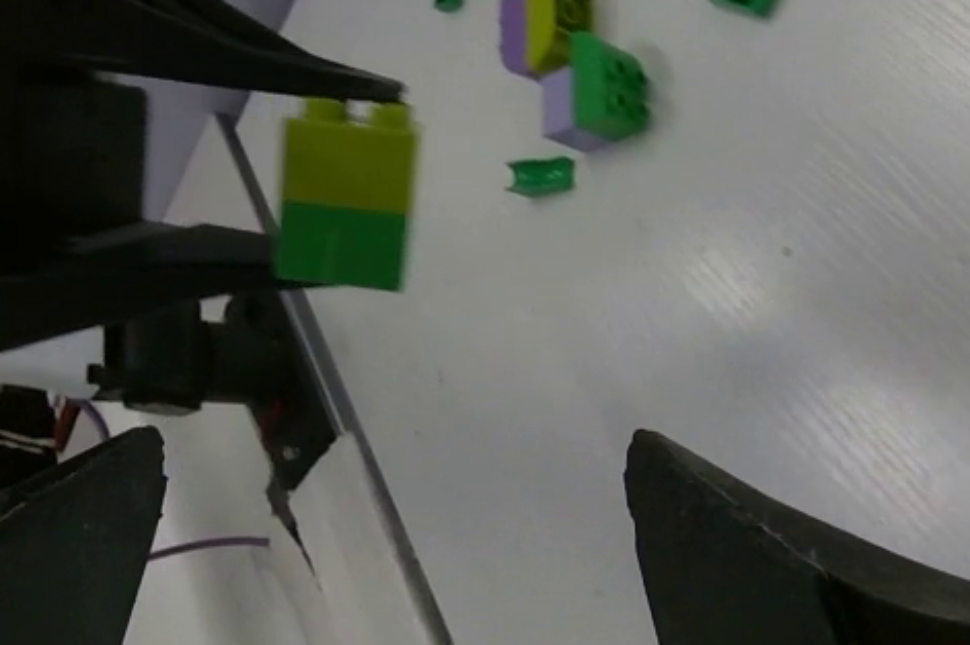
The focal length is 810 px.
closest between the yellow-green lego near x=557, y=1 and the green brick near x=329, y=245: the green brick
